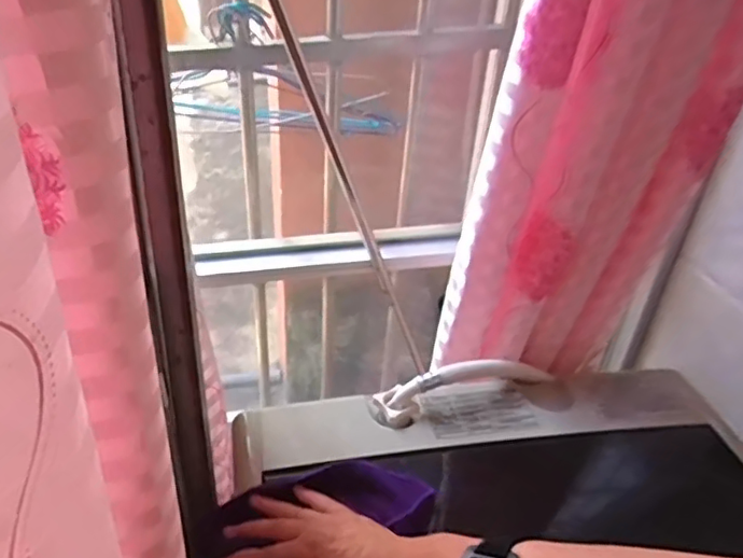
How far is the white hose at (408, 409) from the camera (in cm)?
62.6
